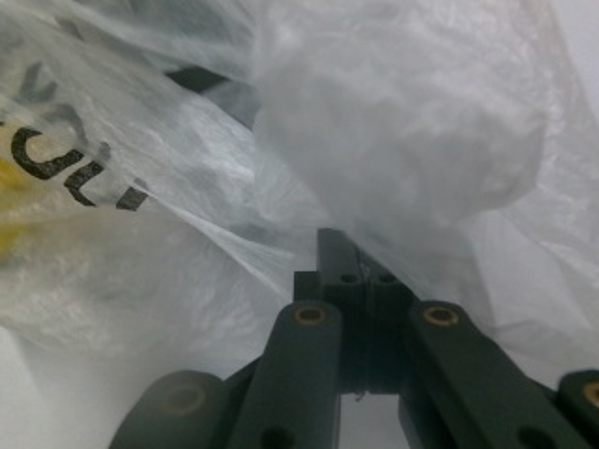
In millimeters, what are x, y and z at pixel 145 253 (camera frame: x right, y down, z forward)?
(-59, 11, 157)

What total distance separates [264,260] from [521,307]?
88 millimetres

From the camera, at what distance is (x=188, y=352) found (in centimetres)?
13.7

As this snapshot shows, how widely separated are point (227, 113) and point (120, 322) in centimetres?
9.3

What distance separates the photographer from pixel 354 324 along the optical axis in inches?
3.17

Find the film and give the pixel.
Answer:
(386,141)

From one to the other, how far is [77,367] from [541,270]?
167mm

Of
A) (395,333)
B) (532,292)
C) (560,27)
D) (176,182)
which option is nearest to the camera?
(395,333)

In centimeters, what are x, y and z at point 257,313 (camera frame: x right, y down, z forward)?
(-1.5, 3.1, 14.4)

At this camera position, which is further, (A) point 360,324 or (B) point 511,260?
(B) point 511,260

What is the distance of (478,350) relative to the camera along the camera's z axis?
0.062 m

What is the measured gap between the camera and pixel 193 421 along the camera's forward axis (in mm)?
52

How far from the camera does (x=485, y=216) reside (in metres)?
0.155

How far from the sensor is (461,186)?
5.95 inches

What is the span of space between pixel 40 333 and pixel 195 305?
5.7cm

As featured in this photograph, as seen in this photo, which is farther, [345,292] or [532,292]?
[532,292]

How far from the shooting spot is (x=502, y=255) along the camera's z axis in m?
0.145

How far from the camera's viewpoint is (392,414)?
0.130 m
